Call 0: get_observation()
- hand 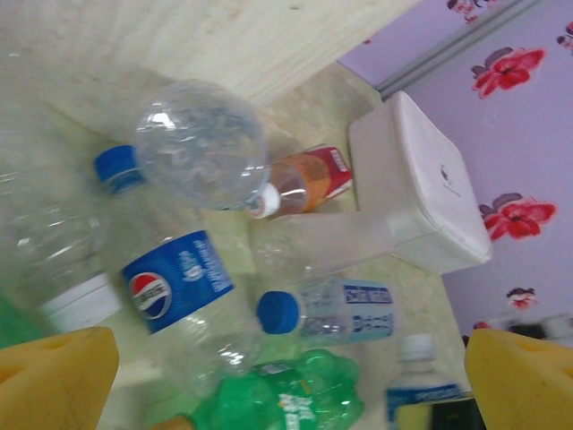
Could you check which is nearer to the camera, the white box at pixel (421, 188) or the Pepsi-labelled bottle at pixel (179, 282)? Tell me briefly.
Pretty sure it's the Pepsi-labelled bottle.

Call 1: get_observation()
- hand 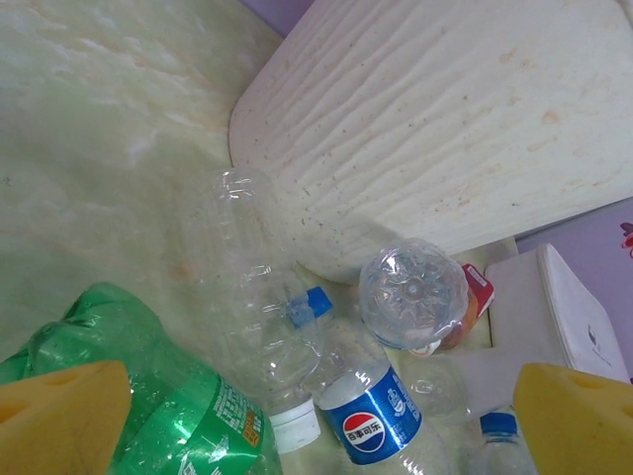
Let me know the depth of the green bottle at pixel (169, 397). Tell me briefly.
The depth is 15.4 centimeters.

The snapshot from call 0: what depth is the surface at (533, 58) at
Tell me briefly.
It's roughly 62.3 centimeters from the lens.

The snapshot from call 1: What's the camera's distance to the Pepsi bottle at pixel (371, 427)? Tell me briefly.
About 24.2 centimeters.

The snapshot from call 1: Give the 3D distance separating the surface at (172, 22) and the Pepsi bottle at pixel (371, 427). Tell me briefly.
roughly 35.2 centimeters

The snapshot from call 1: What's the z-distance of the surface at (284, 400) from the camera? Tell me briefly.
21.3 centimeters, roughly.

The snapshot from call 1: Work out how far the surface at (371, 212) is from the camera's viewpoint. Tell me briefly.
Somewhere near 25.5 centimeters.

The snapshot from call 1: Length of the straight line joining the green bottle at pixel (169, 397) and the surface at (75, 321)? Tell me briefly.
About 4.7 centimeters.

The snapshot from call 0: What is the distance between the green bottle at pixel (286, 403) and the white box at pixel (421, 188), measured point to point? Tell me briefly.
The distance is about 31.5 centimeters.

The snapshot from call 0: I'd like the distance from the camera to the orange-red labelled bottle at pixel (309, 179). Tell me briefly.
Close to 32.0 centimeters.

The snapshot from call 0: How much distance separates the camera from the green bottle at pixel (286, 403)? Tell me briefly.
The green bottle at pixel (286, 403) sits about 20.8 centimeters away.

